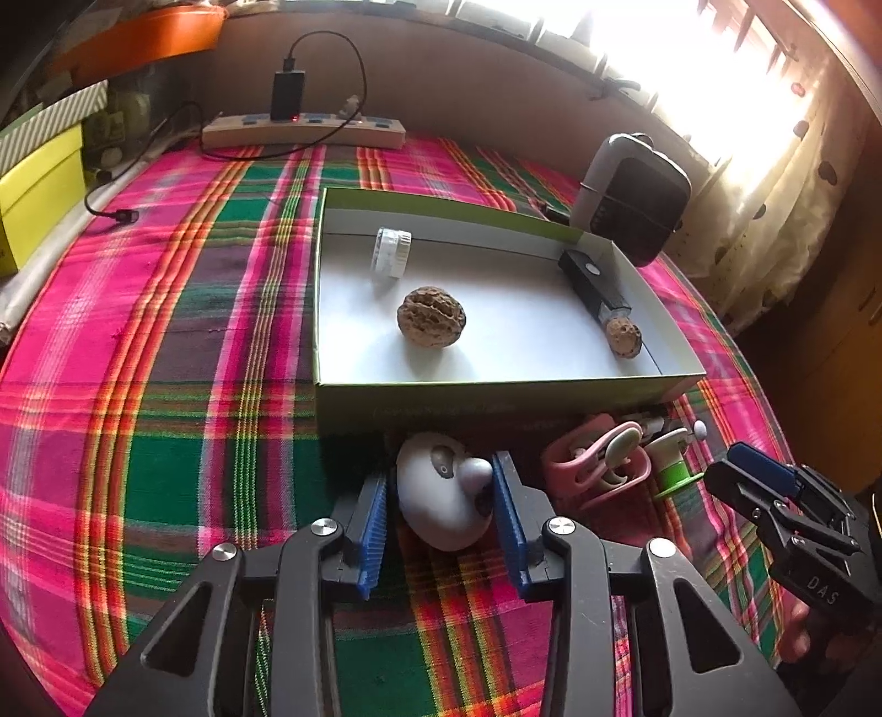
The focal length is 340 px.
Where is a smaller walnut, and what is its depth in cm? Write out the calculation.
Pixel: (430, 315)
Edge pixels: (403, 301), (459, 335)
Size in pixels = √((459 - 403)² + (335 - 301)²) = 66 px
Physical size ≈ 3.0 cm
Depth = focal length · physical size / size in pixels = 340 · 3.0 / 66 = 15.5 cm
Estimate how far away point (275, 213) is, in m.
0.203
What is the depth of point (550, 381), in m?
0.125
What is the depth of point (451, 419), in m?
0.132
